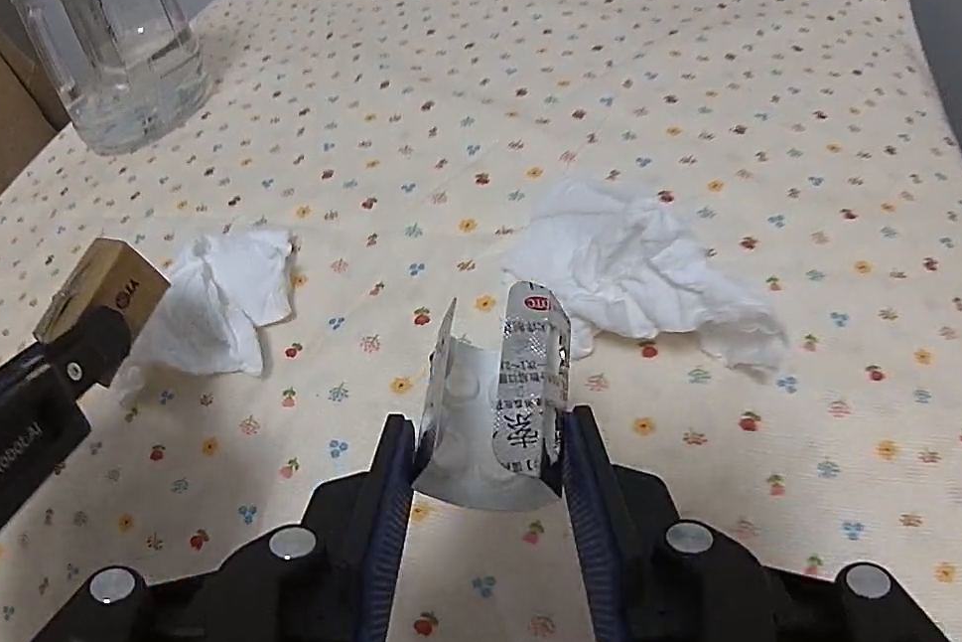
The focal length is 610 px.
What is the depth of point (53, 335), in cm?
16.8
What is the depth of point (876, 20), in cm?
39.5
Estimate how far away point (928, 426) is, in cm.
17.2
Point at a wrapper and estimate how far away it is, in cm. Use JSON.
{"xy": [499, 421], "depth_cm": 12.7}
